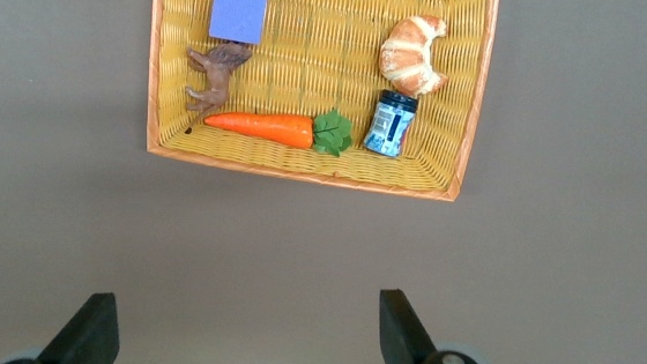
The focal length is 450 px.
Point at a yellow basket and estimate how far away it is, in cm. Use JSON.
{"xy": [172, 29], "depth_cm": 54.2}
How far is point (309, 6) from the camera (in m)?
0.570
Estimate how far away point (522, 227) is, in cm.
62.7
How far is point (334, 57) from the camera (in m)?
0.583
